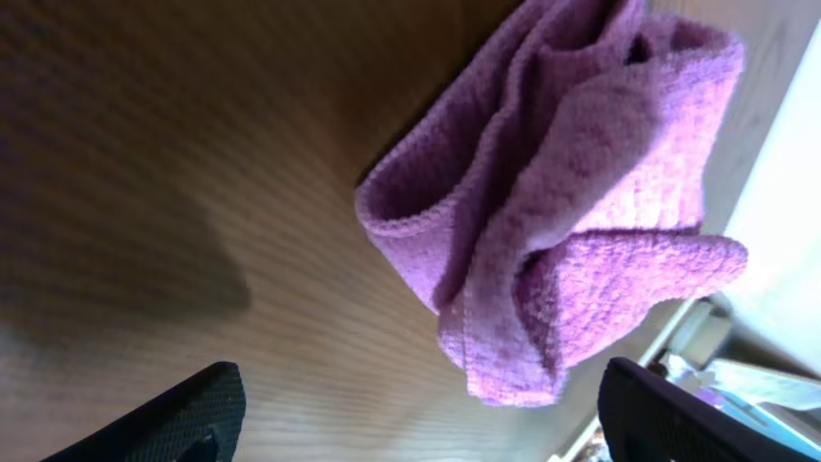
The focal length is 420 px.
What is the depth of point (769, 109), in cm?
44.5
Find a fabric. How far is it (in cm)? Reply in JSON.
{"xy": [529, 203], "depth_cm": 8.9}
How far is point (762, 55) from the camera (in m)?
0.316
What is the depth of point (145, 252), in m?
0.086
